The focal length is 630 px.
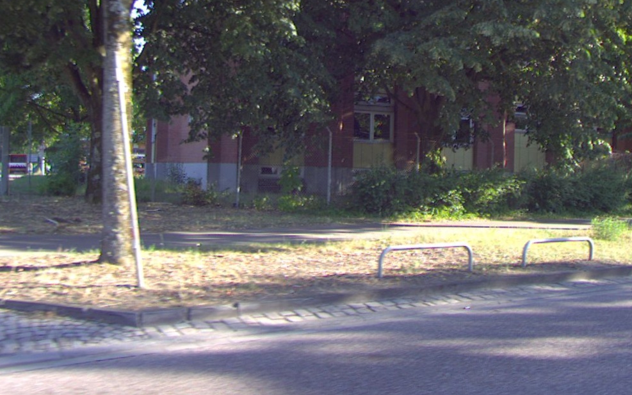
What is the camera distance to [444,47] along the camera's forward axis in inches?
543

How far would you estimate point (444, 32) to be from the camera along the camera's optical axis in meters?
14.4

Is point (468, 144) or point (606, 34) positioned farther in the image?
point (468, 144)

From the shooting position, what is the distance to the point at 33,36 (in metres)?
16.0

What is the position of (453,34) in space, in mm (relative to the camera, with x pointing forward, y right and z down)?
(14625, 3177, -3639)

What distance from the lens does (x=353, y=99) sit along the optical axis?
31054 mm

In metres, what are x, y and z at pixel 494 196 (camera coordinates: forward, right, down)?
(18.37, 5.09, -0.04)

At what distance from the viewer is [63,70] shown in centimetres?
1862

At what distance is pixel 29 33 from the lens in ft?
53.4

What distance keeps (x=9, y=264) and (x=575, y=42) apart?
12262mm

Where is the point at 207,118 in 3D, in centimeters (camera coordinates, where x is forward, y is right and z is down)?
(1734, -302, -211)

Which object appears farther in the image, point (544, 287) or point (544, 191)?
point (544, 191)

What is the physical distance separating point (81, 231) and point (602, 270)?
343 inches

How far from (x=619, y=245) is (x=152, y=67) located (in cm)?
1085

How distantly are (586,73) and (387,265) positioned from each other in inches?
437

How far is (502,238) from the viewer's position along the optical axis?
11866 millimetres

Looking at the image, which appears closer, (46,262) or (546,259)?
(46,262)

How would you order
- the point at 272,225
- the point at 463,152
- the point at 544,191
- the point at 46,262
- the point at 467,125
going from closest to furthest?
the point at 46,262 < the point at 272,225 < the point at 544,191 < the point at 467,125 < the point at 463,152

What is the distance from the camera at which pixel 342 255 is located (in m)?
9.37

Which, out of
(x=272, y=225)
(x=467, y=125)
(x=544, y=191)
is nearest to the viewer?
(x=272, y=225)

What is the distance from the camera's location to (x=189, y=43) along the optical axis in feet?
57.3

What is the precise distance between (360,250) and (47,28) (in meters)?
10.9

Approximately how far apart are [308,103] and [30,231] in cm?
790
